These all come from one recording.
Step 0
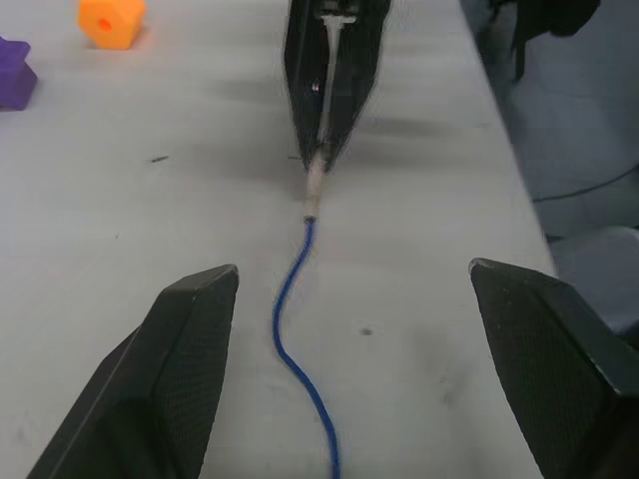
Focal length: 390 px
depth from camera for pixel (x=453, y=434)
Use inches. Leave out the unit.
4.3
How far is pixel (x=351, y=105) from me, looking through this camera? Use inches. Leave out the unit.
5.7
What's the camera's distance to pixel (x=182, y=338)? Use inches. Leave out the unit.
2.6
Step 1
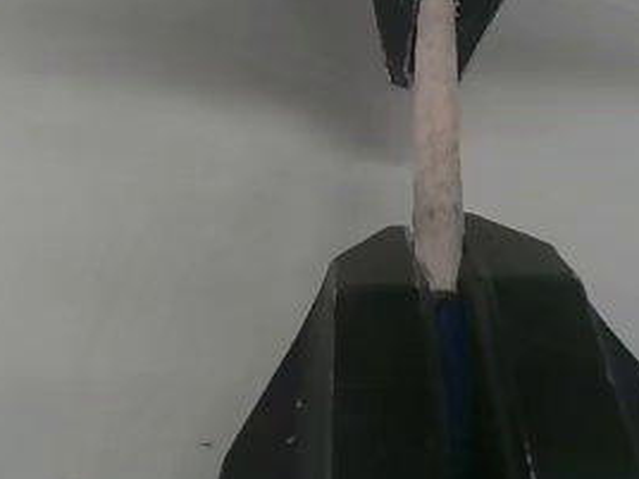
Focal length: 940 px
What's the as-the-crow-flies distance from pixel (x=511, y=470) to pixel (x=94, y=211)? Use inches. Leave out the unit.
2.9
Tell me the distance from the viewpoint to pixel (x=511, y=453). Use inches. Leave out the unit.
2.5
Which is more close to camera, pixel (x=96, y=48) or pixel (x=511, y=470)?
pixel (x=511, y=470)
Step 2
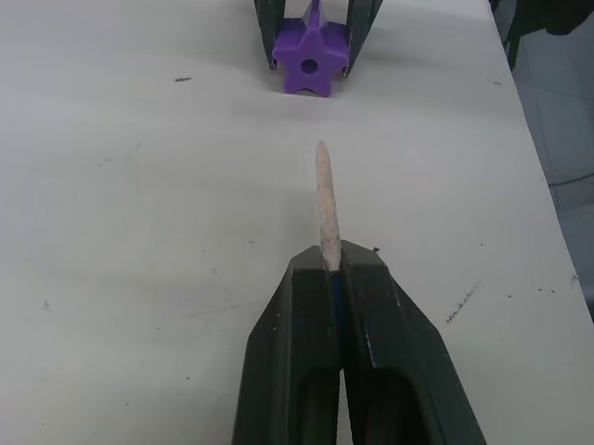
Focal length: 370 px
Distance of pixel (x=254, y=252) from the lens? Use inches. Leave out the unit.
4.8
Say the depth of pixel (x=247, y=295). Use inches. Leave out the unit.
4.5
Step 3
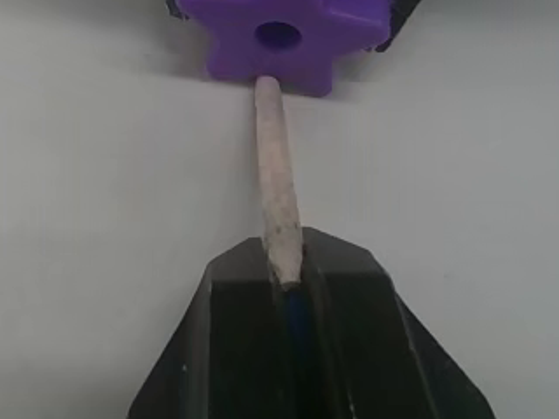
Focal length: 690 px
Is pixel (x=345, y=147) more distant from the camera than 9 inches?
nope
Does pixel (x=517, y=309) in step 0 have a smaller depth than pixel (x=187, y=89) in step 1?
yep
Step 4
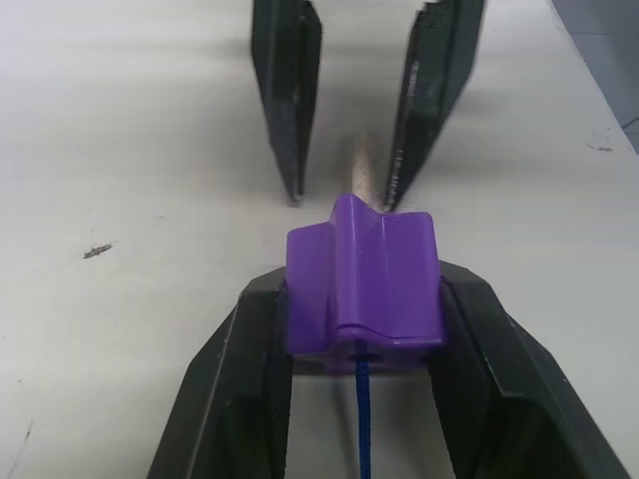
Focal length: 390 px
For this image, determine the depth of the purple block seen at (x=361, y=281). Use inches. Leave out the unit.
2.8
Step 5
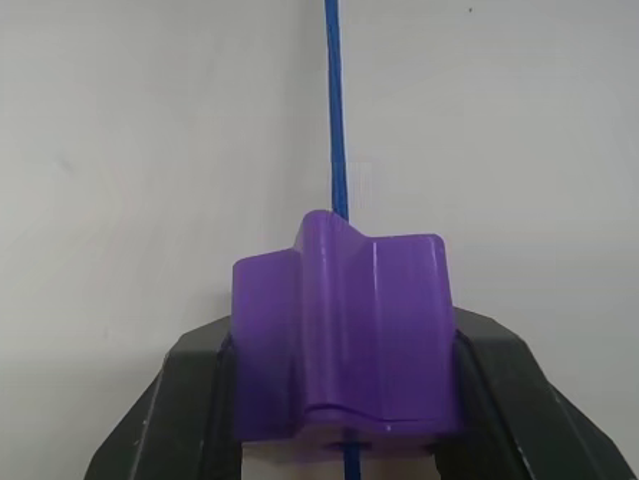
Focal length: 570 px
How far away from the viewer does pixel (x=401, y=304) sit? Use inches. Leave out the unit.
3.1
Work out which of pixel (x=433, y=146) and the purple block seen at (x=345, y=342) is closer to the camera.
purple block seen at (x=345, y=342)
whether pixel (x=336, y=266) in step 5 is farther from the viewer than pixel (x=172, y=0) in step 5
nope
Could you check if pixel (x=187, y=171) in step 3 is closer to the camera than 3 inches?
nope
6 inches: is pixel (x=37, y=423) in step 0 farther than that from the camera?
nope
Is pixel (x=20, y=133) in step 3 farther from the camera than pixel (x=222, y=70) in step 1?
nope
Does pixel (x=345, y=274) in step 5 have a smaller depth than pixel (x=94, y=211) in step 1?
yep
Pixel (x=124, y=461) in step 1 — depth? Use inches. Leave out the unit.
4.1
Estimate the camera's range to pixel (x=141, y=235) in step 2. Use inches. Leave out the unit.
4.9
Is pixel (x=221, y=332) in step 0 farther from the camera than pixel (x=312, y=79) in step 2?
nope
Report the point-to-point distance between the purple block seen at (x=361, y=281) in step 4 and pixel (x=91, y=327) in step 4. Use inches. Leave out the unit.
2.9
